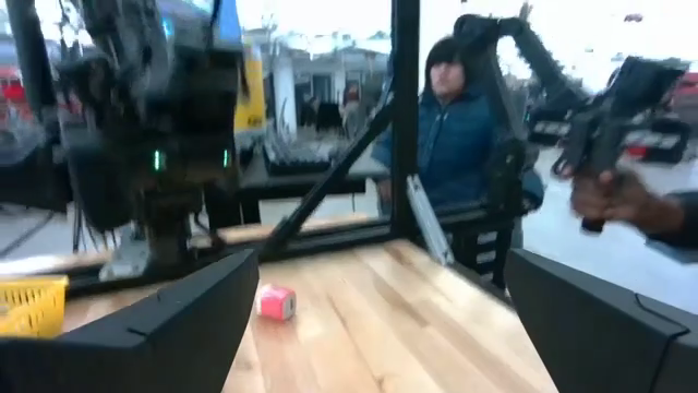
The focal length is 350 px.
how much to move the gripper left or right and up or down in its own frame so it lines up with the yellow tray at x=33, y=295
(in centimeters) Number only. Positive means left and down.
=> (34.6, 16.4)
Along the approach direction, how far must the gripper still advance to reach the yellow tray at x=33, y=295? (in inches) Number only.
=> 8.4
